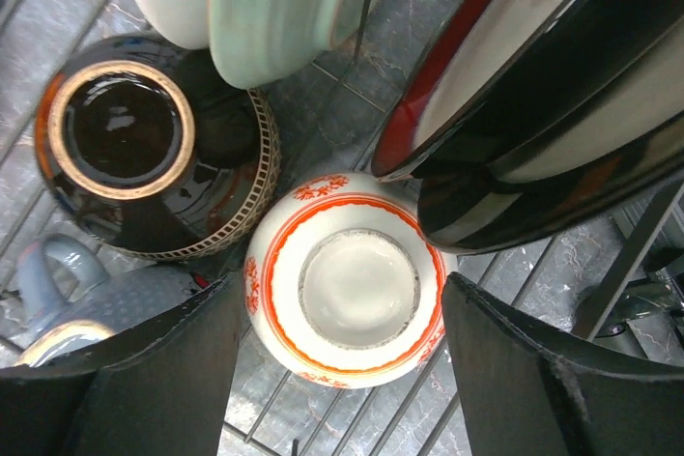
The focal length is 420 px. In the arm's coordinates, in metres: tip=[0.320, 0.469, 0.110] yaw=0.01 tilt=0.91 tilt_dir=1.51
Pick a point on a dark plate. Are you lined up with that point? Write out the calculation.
Dark plate: at (576, 43)
Where the gripper would land if lowered straight down: (340, 276)
Offset right in the picture ≈ 0.040 m
Offset up in the picture ≈ 0.052 m
Picture right, in the arm's axes = (cos(yaw), sin(yaw)) = (cos(0.01), sin(0.01)) = (1.000, 0.010)
Picture up, in the arm's axes = (-sin(yaw), cos(yaw)) = (-0.010, 1.000)
Move = offset right × picture right + offset up × picture up = 0.040 × (1.000, 0.010) + 0.052 × (-0.010, 1.000) = (0.039, 0.052) m
New position = tip + move = (0.320, 0.469) + (0.039, 0.052) = (0.359, 0.521) m
Distance to move = √(0.039² + 0.052²) = 0.065 m
Lined up (within 0.02 m)? 0.065 ≥ 0.02, so no
